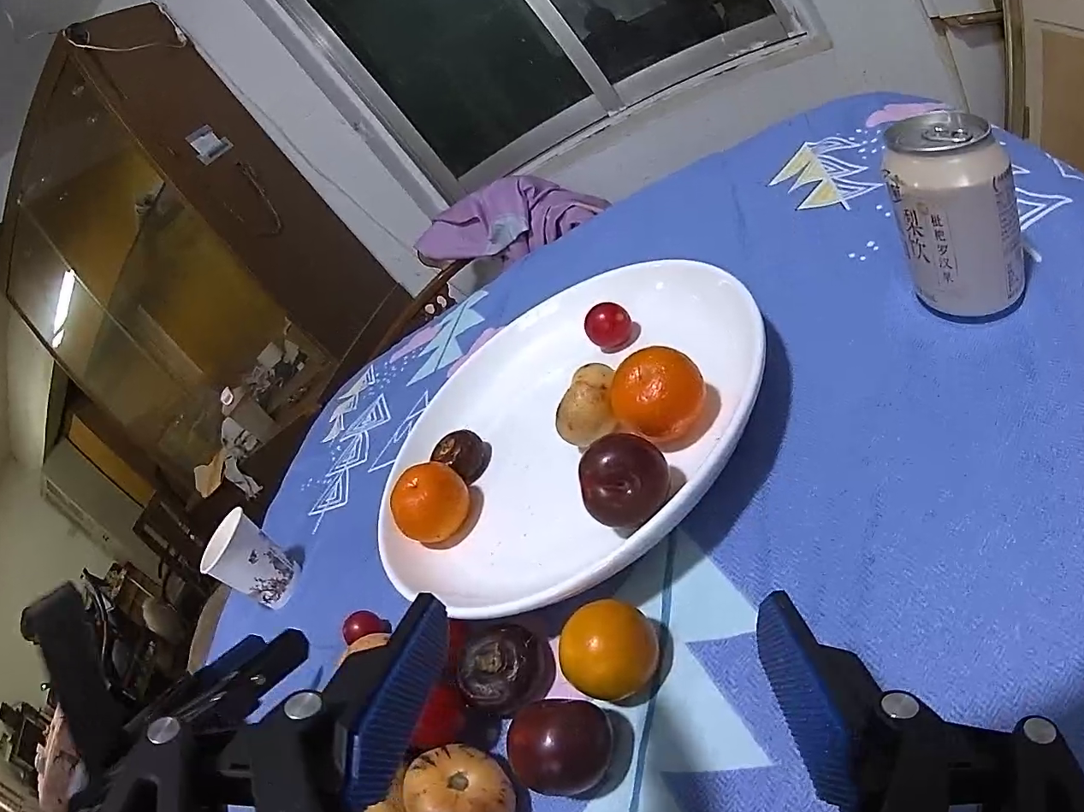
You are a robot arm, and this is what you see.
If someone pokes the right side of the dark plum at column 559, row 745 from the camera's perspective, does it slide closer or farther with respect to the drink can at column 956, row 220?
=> farther
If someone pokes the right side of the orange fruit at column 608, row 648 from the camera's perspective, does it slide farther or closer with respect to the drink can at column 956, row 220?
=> farther
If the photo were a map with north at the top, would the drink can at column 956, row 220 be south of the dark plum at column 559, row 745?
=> no
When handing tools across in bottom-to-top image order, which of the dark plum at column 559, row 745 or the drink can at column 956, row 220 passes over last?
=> the drink can
